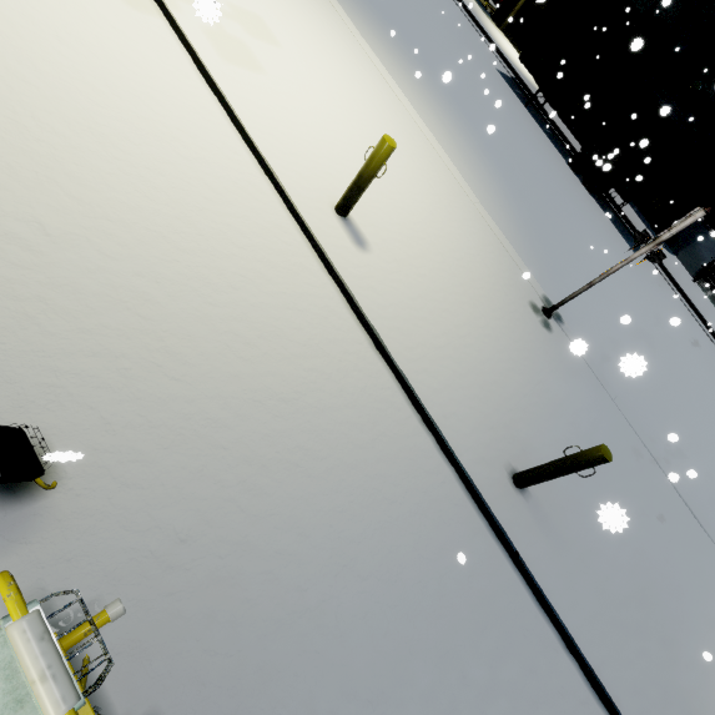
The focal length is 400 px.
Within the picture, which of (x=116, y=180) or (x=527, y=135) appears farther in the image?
(x=527, y=135)

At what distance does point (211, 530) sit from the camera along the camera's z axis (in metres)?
2.93

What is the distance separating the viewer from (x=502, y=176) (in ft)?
38.7

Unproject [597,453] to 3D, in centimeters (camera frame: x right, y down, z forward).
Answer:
(254, 103, 411)

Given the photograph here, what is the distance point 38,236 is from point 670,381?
1460 cm

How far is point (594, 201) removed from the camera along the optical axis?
710 inches

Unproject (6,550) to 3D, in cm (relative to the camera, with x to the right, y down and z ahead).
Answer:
(-202, 112, 232)

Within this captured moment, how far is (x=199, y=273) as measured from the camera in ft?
13.2

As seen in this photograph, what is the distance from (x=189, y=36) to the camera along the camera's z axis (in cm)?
570

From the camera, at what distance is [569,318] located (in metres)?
9.39

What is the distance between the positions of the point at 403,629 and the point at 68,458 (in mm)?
3177

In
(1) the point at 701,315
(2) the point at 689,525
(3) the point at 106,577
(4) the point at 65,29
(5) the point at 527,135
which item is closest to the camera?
(3) the point at 106,577

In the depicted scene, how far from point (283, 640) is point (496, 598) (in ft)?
7.79

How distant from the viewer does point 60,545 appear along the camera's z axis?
244 centimetres

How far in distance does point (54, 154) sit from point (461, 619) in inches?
226

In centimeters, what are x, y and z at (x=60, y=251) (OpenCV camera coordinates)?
(-241, -85, 337)

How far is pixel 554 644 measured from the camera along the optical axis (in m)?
4.15

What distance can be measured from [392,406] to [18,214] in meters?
3.76

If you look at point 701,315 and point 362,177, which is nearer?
point 362,177

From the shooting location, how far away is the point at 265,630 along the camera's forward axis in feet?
9.15

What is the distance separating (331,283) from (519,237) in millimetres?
7076

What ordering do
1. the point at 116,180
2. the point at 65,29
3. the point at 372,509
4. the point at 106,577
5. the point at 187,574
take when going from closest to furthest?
the point at 106,577
the point at 187,574
the point at 372,509
the point at 116,180
the point at 65,29

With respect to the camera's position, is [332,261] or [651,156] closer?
[332,261]
